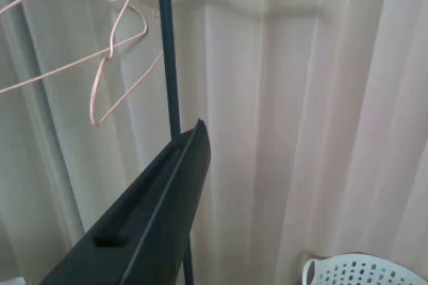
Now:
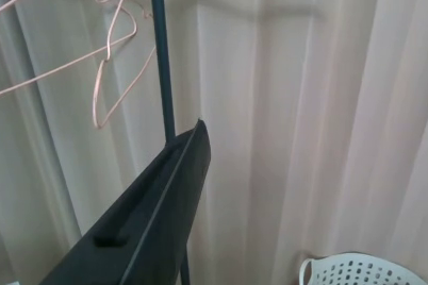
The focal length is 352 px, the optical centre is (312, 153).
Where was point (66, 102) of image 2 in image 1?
[72, 100]
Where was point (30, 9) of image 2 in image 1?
[36, 6]
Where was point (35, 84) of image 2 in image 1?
[40, 81]
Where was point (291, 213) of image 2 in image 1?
[294, 212]
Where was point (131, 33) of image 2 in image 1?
[142, 32]
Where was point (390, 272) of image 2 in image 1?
[393, 273]
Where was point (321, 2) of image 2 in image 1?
[327, 2]
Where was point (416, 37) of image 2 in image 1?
[423, 38]
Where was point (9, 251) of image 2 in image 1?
[14, 247]
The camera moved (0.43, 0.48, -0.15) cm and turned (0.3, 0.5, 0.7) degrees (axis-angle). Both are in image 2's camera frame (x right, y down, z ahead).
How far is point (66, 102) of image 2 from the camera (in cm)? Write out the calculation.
In image 1: (72, 100)
Lens distortion: small
Without the rotation = (72, 100) rotated by (-0.3, -0.5, -0.7) degrees = (67, 105)
Parallax in y = 105 - 102 = 3 px, too small to triangulate
Depth: about 85.5 cm
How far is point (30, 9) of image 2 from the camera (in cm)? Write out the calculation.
In image 1: (36, 6)
Lens distortion: too large to triangulate
Depth: about 74.0 cm
